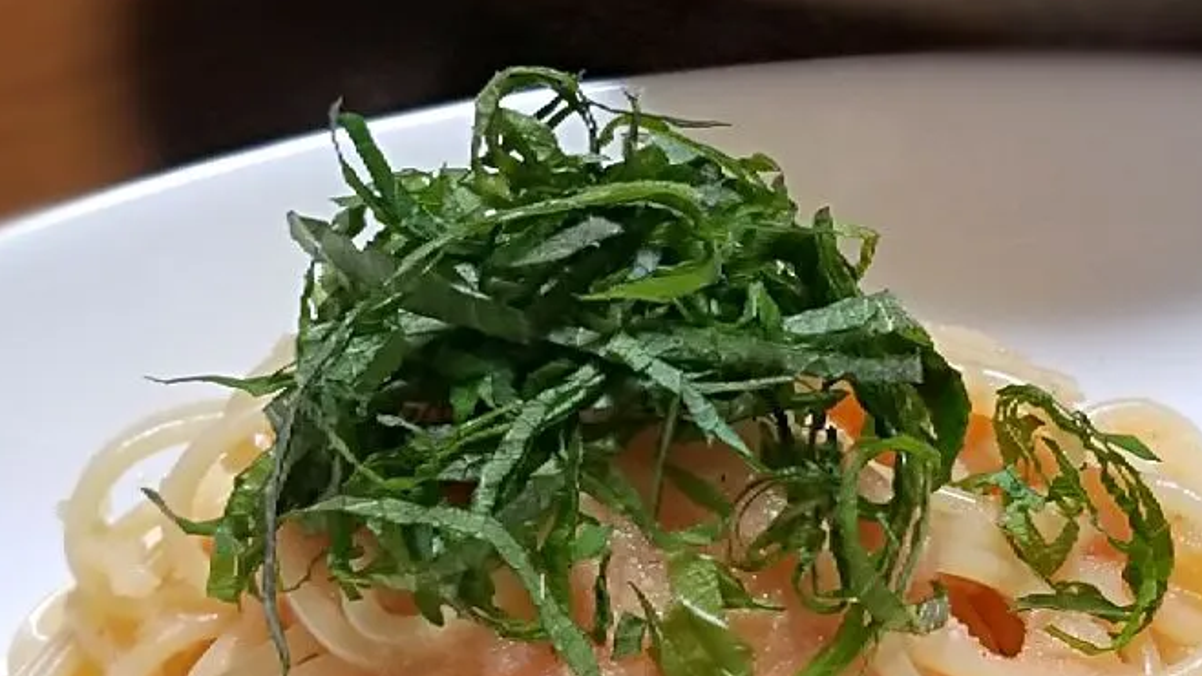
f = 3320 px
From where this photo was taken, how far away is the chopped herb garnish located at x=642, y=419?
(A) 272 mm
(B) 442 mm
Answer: (A) 272 mm
